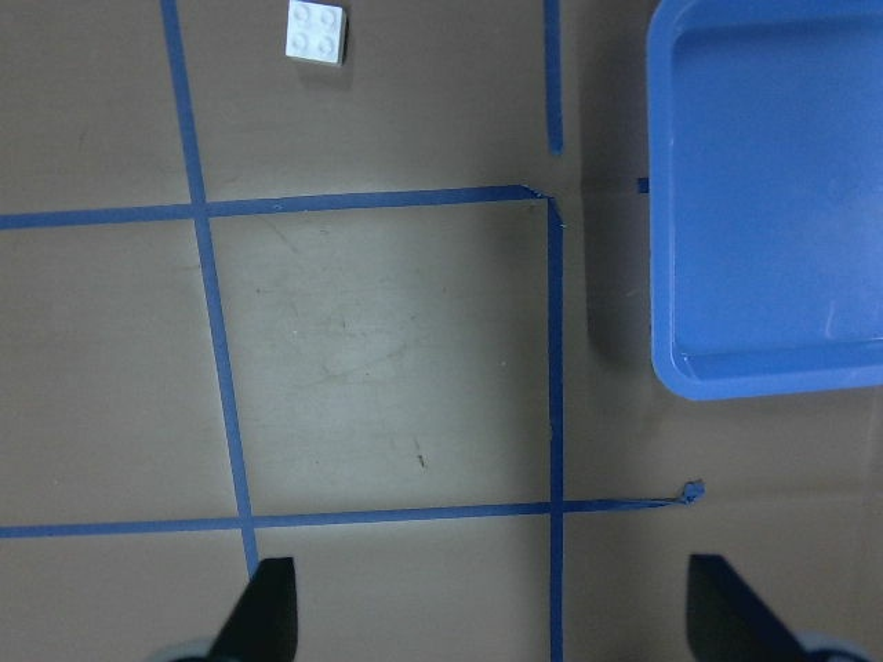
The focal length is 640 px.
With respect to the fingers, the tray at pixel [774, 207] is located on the right.
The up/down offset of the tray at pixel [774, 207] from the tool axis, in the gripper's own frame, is 112 millimetres up.
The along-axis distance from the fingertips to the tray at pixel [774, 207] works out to 292 millimetres.
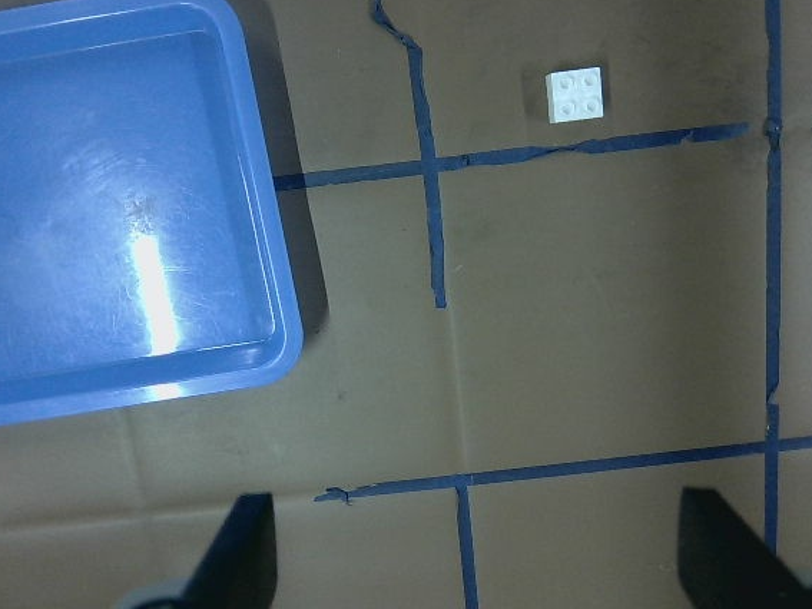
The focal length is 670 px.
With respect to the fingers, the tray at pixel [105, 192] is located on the left.
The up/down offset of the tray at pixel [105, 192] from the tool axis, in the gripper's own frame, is 74 millimetres up.
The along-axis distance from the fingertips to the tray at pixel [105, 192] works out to 307 millimetres.
